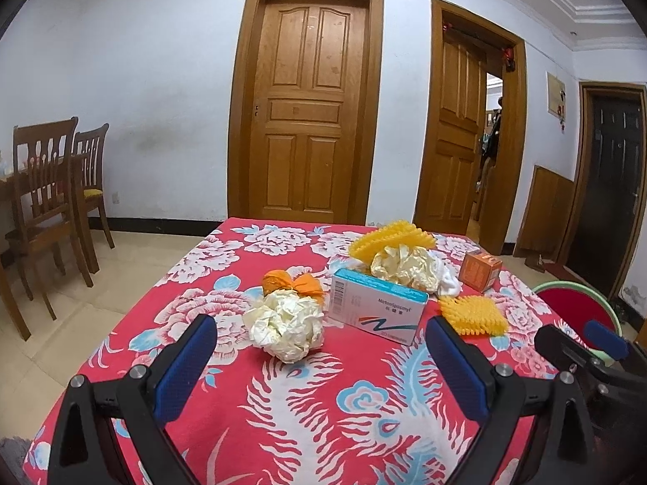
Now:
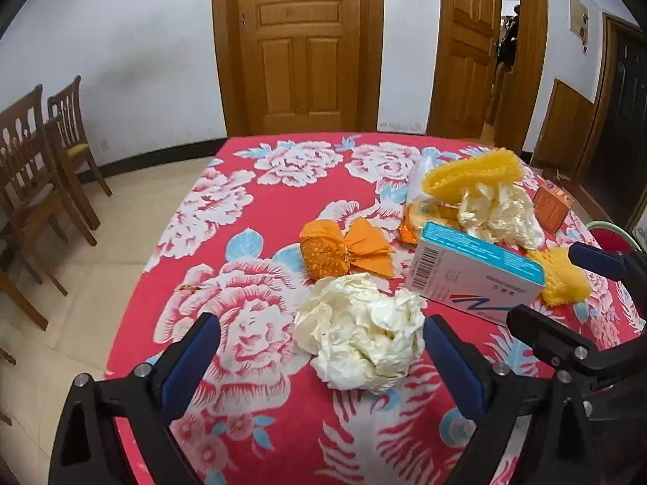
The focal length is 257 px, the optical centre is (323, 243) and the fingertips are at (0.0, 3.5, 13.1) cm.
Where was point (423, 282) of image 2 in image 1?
[339, 309]
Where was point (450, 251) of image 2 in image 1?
[351, 282]
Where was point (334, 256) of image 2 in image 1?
[281, 288]
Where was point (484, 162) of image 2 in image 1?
[387, 231]
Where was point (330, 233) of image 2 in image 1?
[282, 277]
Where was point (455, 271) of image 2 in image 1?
[357, 297]
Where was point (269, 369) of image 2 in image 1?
[226, 345]
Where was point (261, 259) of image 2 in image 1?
[236, 291]
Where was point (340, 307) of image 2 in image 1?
[274, 304]
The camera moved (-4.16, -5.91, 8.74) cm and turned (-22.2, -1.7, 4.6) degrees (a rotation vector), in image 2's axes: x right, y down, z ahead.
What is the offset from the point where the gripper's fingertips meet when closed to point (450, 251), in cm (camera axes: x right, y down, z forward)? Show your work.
In image 1: (351, 282)
Lens distortion: too large to triangulate
Estimated depth ≈ 13.2 cm
Right of the camera ≈ 7.1 cm
Down from the camera ≈ 0.5 cm
From the fingertips = (right, down, depth) - fingertips = (7.1, 0.5, 13.2) - (0.0, 3.5, 13.1) = (7.1, -3.0, 0.1) cm
Would closing now pinch that exact spot? no
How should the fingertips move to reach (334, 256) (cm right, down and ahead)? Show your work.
In image 1: (281, 288)
Lens distortion: small
With the camera's turn undone = (281, 288) rotated by (22.2, 1.7, -4.6) degrees = (288, 190)
Shift in y = 190 - 256 = -66 px
Pixels from centre = 190 - 243 = -53 px
Depth = (focal length × move down - pixels from centre × move ahead) / shift = (257 × (-5.91) - (-53) × 8.74) / (-66) = (-1518.87 - (-463.22)) / (-66) = -1055.65 / (-66) = 16.0 cm
Right of the camera = (x - centre x) × depth / focal length = (334 - 323) × 16.0 / 257 = 0.7 cm
Down from the camera = (y - centre y) × depth / focal length = (256 - 243) × 16.0 / 257 = 0.8 cm
From the fingertips = (right, down, depth) - fingertips = (0.7, 0.8, 16.0) - (0.0, 3.5, 13.1) = (0.7, -2.7, 2.9) cm
Would closing now pinch that exact spot? no
